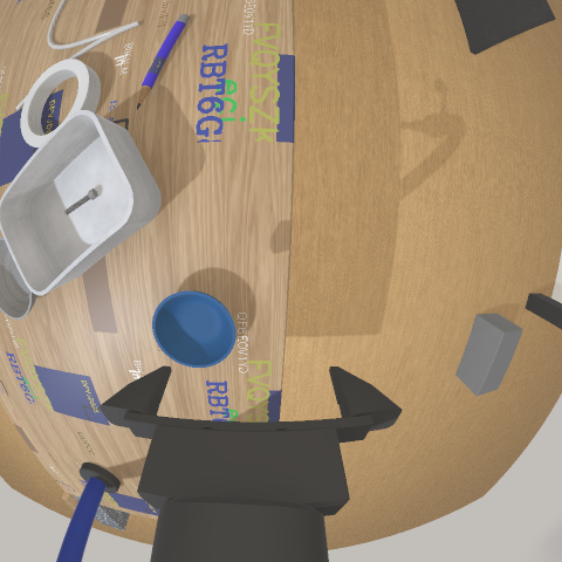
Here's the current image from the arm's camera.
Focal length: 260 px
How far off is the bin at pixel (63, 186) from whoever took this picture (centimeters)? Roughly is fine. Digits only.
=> 19
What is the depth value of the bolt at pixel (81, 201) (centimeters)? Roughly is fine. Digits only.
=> 19
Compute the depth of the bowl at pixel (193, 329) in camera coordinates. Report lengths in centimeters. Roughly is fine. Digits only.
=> 25
